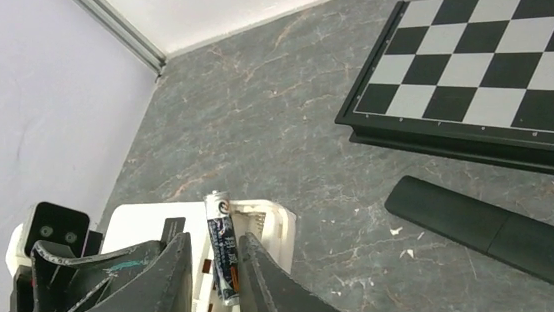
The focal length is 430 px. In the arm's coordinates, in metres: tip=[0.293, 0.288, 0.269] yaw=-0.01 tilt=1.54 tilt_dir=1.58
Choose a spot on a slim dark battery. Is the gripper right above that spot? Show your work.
Slim dark battery: at (223, 251)
Where the gripper would land: (227, 247)
Gap right in the picture ≈ -0.003 m
Gap up in the picture ≈ 0.000 m
Picture right, in the arm's axes = (cos(yaw), sin(yaw)) = (cos(-0.01), sin(-0.01)) = (1.000, -0.010)
Picture up, in the arm's axes = (-sin(yaw), cos(yaw)) = (0.010, 1.000)
Move = gap right · picture right + gap up · picture up = -0.003 · (1.000, -0.010) + 0.000 · (0.010, 1.000) = (-0.003, 0.000) m
New position = tip + move = (0.293, 0.288) + (-0.003, 0.000) = (0.290, 0.288) m
Length of the move = √((-0.003)² + 0.000²) = 0.003 m
Lined up (within 0.02 m)? 0.003 < 0.02, so yes
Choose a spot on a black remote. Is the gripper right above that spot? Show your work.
Black remote: at (491, 231)
Where the gripper would land: (227, 247)
Gap right in the picture ≈ 0.069 m
Gap up in the picture ≈ 0.096 m
Picture right, in the arm's axes = (cos(yaw), sin(yaw)) = (cos(-0.01), sin(-0.01)) = (1.000, -0.010)
Picture up, in the arm's axes = (-sin(yaw), cos(yaw)) = (0.010, 1.000)
Move = gap right · picture right + gap up · picture up = 0.069 · (1.000, -0.010) + 0.096 · (0.010, 1.000) = (0.070, 0.095) m
New position = tip + move = (0.293, 0.288) + (0.070, 0.095) = (0.363, 0.383) m
Length of the move = √(0.070² + 0.095²) = 0.118 m
Lined up (within 0.02 m)? 0.118 ≥ 0.02, so no
